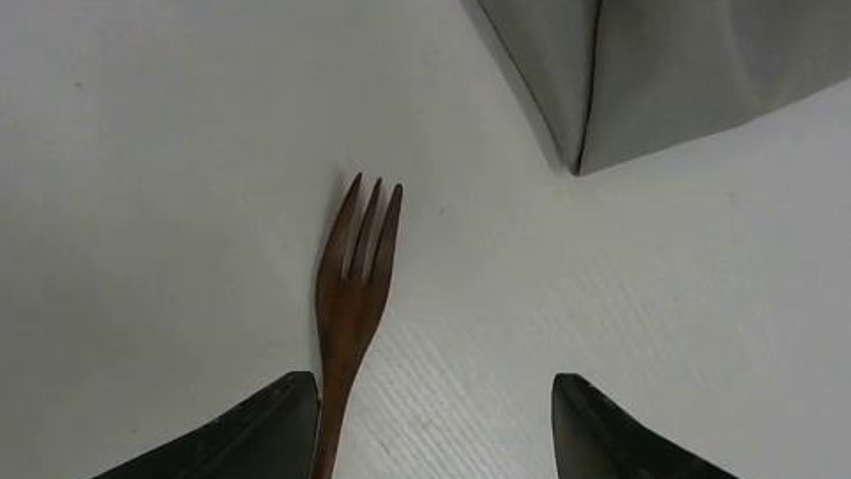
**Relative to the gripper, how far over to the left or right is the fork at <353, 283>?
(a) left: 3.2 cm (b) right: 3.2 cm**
a

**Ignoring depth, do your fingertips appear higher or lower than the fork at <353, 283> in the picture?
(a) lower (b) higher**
a

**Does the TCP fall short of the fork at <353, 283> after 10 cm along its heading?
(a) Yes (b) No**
b

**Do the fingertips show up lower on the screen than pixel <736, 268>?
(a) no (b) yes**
b

